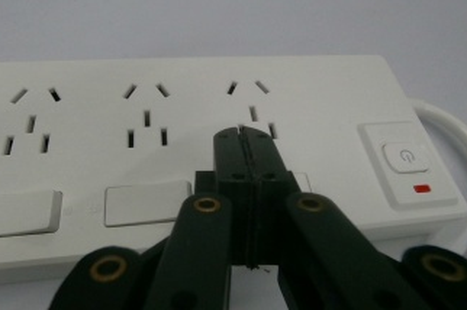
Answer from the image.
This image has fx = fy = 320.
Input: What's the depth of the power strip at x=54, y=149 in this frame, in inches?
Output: 4.5
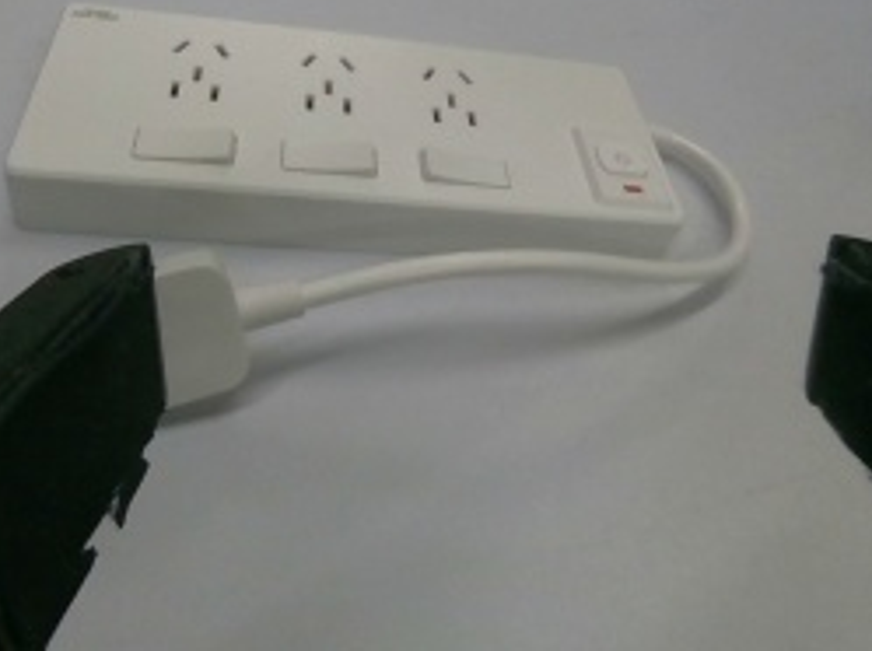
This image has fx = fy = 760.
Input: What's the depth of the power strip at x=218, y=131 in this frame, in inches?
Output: 9.2
